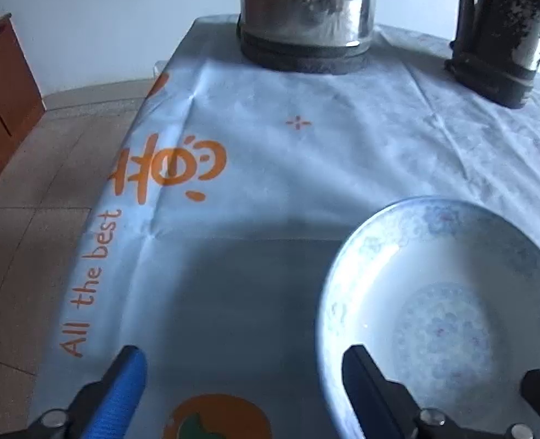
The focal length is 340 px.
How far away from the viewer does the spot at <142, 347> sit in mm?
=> about 156 millimetres
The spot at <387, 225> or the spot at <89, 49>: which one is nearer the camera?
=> the spot at <387, 225>
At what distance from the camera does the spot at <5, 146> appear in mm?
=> about 1468 millimetres
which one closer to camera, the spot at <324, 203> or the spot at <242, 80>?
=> the spot at <324, 203>
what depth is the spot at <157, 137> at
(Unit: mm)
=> about 265 millimetres
